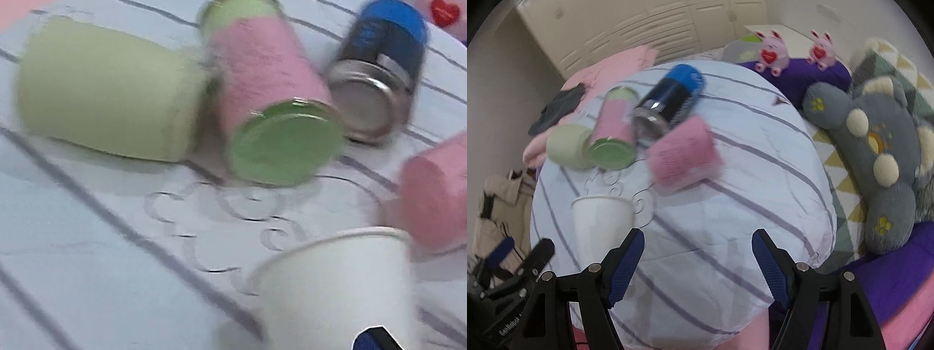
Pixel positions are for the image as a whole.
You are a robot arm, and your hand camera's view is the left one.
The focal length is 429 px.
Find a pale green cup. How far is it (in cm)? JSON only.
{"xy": [111, 93], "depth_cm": 22.6}
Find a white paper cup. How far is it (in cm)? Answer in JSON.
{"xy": [337, 342], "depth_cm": 13.7}
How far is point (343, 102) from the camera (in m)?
0.24
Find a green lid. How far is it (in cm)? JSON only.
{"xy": [271, 106], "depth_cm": 20.2}
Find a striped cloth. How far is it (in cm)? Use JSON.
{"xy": [57, 307], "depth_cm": 20.8}
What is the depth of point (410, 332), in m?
0.14
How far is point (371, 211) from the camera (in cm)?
23.2
